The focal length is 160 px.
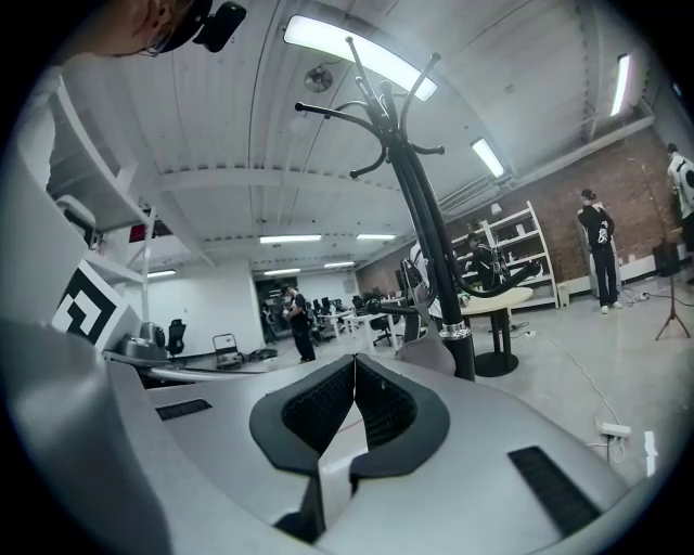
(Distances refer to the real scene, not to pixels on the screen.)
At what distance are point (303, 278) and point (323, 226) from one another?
2.425 m

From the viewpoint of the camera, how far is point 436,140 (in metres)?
1.737

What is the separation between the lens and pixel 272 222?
3057mm

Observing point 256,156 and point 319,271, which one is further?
point 319,271

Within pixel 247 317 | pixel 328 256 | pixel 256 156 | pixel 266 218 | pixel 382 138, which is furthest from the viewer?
pixel 328 256

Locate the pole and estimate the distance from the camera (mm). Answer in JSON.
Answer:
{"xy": [418, 207], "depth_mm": 256}

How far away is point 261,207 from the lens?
2508mm

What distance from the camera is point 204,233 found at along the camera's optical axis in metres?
2.631

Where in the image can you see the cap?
(431,350)

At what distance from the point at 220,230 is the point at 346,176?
2.679 meters

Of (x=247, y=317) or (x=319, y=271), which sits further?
(x=319, y=271)

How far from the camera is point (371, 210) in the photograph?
348.5 cm

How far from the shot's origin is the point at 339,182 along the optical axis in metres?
2.300

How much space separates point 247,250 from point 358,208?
3043 mm

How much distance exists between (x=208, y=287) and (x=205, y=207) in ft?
8.617

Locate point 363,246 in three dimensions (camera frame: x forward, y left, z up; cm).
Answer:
(519.0, -36.1, 95.2)

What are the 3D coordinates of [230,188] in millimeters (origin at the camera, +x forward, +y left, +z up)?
(1849, 1743, 1260)

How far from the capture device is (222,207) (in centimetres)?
217.1

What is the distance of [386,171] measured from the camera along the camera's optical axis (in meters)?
2.340
